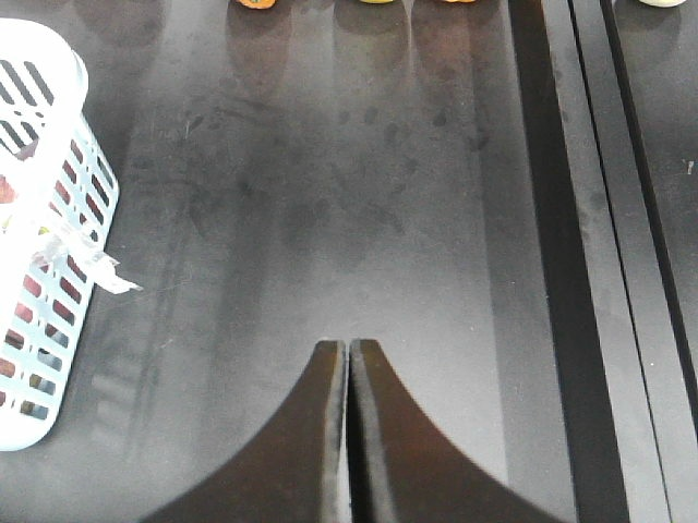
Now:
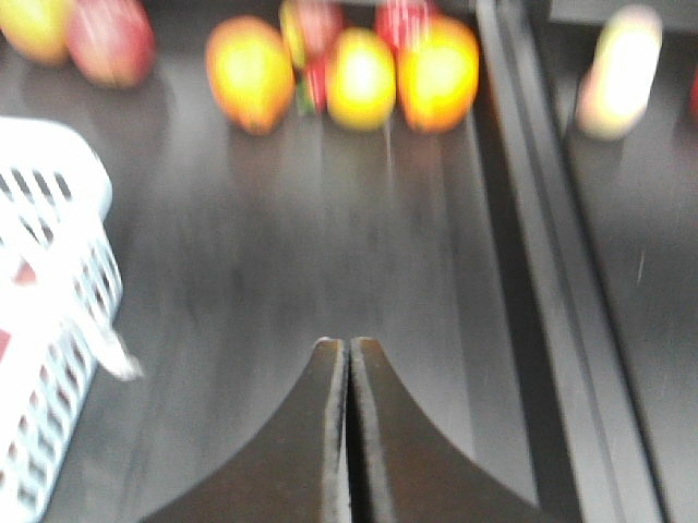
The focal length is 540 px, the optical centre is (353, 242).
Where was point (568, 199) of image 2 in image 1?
[617, 84]
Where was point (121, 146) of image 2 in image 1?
[107, 31]
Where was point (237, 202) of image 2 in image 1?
[239, 94]
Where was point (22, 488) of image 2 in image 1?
[26, 401]
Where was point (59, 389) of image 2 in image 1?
[56, 300]
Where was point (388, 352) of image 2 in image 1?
[407, 259]
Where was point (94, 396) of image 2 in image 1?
[99, 307]
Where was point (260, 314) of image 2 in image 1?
[268, 220]
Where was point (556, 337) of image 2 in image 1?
[594, 243]
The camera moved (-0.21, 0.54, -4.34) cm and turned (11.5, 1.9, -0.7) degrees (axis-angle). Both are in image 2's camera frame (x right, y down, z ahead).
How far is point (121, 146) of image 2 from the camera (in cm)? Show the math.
Same point in image 1: (107, 31)
Lens distortion: small
Corrected for the turn = (107, 31) rotated by (-11.5, -1.9, 0.7) degrees = (101, 143)
Disparity in x = 101 - 121 = -20 px
Pixels from centre = 101 - 353 = -252 px
Depth = (focal length * move right - pixels from centre * move ahead) / disparity = (540 * (-0.21) - (-252) * (-4.34)) / (-20) = (-113.4 - 1093.68) / (-20) = -1207.08 / (-20) = 60.4 cm
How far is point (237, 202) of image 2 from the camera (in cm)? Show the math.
Same point in image 1: (239, 94)
Lens distortion: small
Corrected for the turn = (239, 94) rotated by (-11.5, -1.9, 0.7) degrees = (225, 204)
Disparity in x = 225 - 237 = -12 px
Pixels from centre = 225 - 353 = -128 px
Depth = (focal length * move right - pixels from centre * move ahead) / disparity = (540 * (-0.21) - (-128) * (-4.34)) / (-12) = (-113.4 - 555.52) / (-12) = -668.92 / (-12) = 55.7 cm
